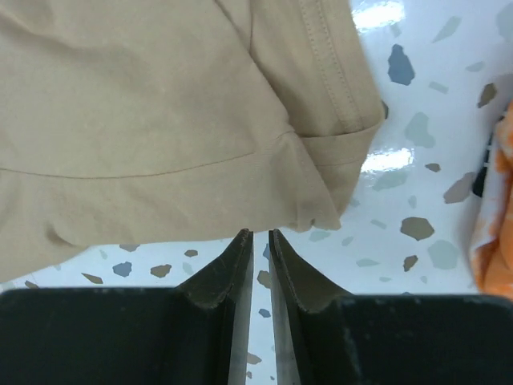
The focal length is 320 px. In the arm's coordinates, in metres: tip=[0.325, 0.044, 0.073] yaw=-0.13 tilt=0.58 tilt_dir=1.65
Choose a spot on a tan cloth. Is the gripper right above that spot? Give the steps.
Tan cloth: pixel (161, 120)
Spot straight below the gripper: (270, 204)
Error right in the picture ~ -0.069 m
Error up in the picture ~ 0.048 m
Picture right, in the arm's axes = (cos(yaw), sin(yaw)) = (cos(-0.13), sin(-0.13)) = (0.992, -0.130)
Picture up, in the arm's axes = (-sin(yaw), cos(yaw)) = (0.130, 0.992)
Move = error right * picture right + error up * picture up = -0.069 * (0.992, -0.130) + 0.048 * (0.130, 0.992) = (-0.062, 0.057) m
New position = tip + move = (0.325, 0.044) + (-0.062, 0.057) = (0.263, 0.101) m
Length of the move = sqrt((-0.062)**2 + 0.057**2) = 0.084 m
Lined up (within 0.02 m)? 0.084 >= 0.02, so no
